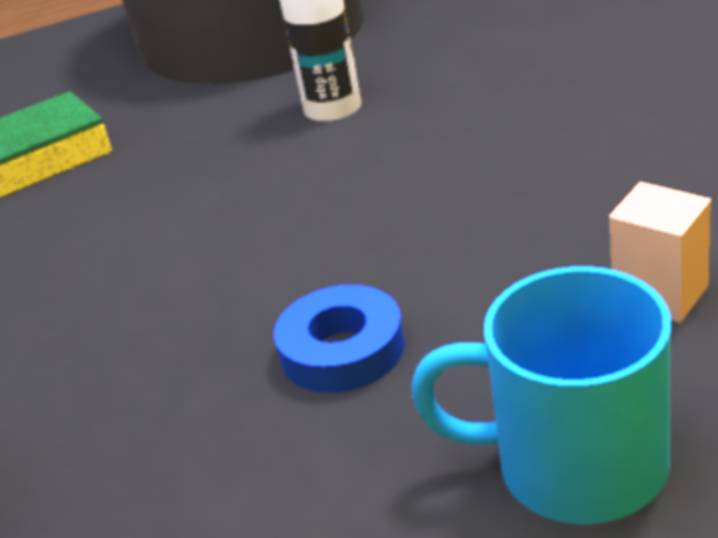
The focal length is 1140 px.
camera to the mug at (570, 425) distance pls
Looks like 47 cm.

Between the bottle at (316, 30) and the point at (151, 6), how far is it?
roughly 17 cm

Is the point at (94, 21) further back in the scene than the sponge at (30, 145)?
Yes

Which is nearer to us in this shot, the point at (649, 195) or the point at (151, 6)?
the point at (649, 195)

Is the bottle at (316, 30) out past 200 cm from the camera?
No

